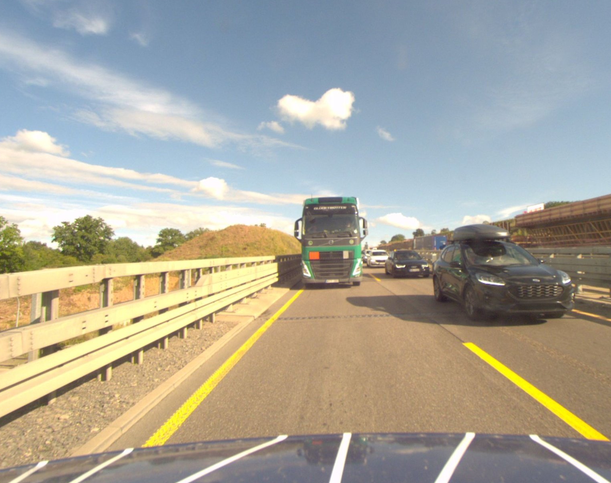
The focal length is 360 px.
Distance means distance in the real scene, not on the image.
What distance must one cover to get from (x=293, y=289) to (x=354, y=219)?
393cm

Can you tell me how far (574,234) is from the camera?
115 ft

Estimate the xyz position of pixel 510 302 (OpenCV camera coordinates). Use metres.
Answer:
(3.80, 1.13, 6.28)

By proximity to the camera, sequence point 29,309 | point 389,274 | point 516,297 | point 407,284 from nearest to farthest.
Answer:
point 29,309, point 516,297, point 407,284, point 389,274

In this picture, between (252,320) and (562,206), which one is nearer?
(252,320)

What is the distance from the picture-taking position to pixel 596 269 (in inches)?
333

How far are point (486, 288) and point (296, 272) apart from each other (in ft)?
56.9

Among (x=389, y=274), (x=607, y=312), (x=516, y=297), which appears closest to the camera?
(x=516, y=297)

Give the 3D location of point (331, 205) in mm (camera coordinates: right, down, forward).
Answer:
(1124, -1412, 14442)

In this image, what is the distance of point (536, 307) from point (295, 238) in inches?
384

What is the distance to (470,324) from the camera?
702 cm

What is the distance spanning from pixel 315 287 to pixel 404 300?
5891 millimetres

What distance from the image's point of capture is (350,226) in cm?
1543

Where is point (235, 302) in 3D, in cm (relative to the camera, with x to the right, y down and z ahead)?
(-158, 145, 874)

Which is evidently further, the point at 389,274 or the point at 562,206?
the point at 562,206

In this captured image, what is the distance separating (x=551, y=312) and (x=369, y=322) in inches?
142

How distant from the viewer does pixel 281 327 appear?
7.94 metres

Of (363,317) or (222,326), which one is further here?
(363,317)

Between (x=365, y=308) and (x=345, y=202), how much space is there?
683 centimetres

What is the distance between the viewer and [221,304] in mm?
7634

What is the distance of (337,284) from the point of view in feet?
46.3

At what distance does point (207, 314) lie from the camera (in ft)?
22.9

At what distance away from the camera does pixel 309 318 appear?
8.85 meters
